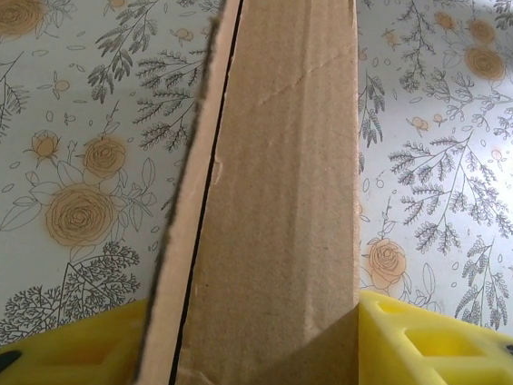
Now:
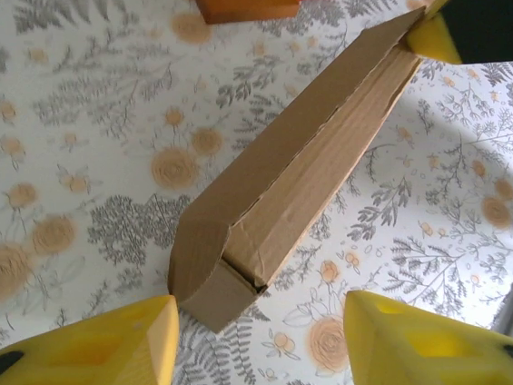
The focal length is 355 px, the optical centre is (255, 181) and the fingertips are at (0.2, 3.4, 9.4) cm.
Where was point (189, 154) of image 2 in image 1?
[89, 185]
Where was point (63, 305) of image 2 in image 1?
out of view
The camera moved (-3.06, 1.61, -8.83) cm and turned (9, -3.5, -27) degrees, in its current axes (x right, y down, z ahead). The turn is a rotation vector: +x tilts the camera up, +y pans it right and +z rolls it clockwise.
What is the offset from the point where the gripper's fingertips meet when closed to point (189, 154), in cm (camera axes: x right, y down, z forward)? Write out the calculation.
Match in image 1: (89, 185)
Lens distortion: small
With the camera's turn undone = (89, 185) rotated by (-9, 3.5, 27) degrees = (117, 169)
Parallax in x = 117 - 189 = -72 px
Pixels from centre = 117 - 255 = -138 px
Depth = (focal length * move right - pixels from centre * move ahead) / parallax = (355 * (-3.06) - (-138) * (-8.83)) / (-72) = (-1086.3 - 1218.54) / (-72) = -2304.84 / (-72) = 32.0 cm
Right of the camera = (x - centre x) * depth / focal length = (189 - 255) * 32.0 / 355 = -5.9 cm
Down from the camera = (y - centre y) * depth / focal length = (154 - 181) * 32.0 / 355 = -2.4 cm
From the fingertips = (right, down, depth) - fingertips = (-5.9, -2.4, 32.0) - (0.2, 3.4, 9.4) = (-6.1, -5.8, 22.6) cm
Would the fingertips close on that exact spot? no
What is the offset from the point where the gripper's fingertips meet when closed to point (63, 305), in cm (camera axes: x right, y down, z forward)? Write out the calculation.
Match in image 1: out of view, so can't triangulate
Depth ≈ 24.2 cm
Right of the camera ≈ -13.3 cm
Down from the camera ≈ 8.6 cm
From the fingertips = (right, down, depth) - fingertips = (-13.3, 8.6, 24.2) - (0.2, 3.4, 9.4) = (-13.5, 5.2, 14.8) cm
Would the fingertips close on that exact spot? no
